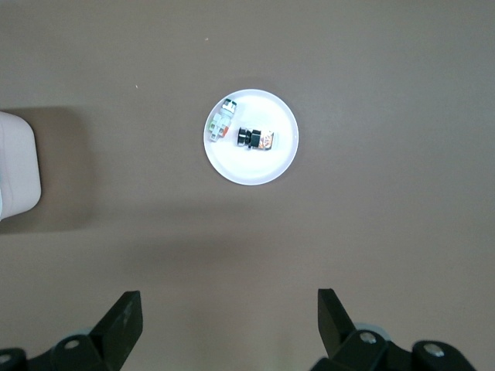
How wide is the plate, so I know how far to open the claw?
0.184 m.
